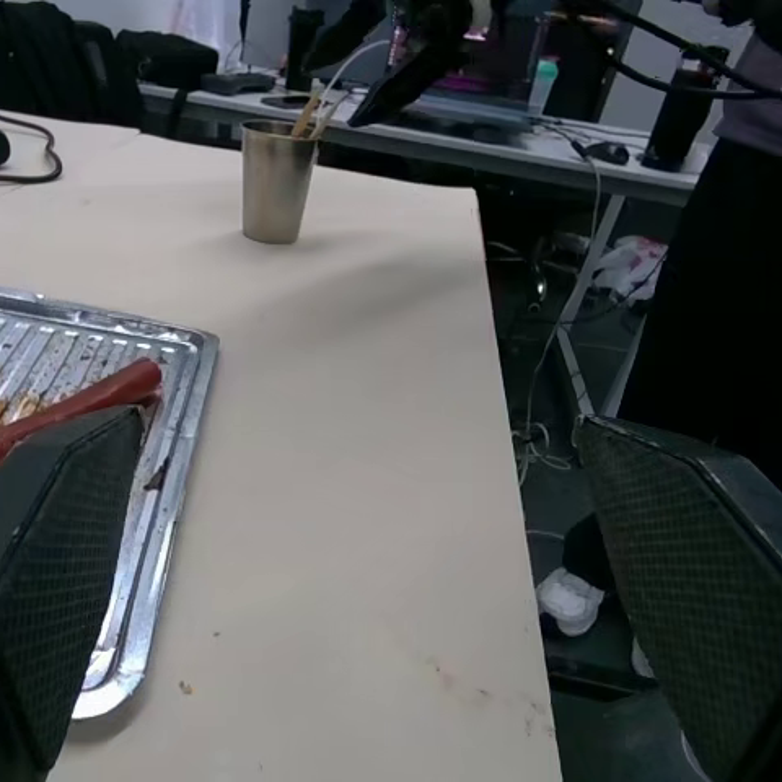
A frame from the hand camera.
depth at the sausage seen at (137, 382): 276 millimetres.
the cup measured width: 50 millimetres.
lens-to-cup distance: 480 millimetres.
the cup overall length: 97 millimetres.
